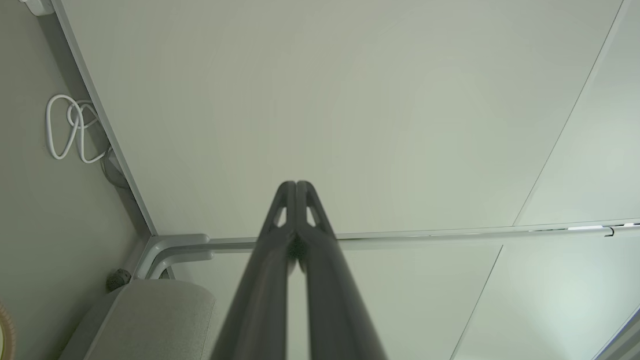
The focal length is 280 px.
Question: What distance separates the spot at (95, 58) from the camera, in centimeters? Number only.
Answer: 57.2

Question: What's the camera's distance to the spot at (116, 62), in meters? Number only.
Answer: 0.582

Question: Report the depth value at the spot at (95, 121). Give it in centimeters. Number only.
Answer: 70.1

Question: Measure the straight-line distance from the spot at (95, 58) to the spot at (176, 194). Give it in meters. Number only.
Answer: 0.392

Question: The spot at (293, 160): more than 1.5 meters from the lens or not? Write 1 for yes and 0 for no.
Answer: 0

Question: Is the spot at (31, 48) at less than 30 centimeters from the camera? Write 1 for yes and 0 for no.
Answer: 0

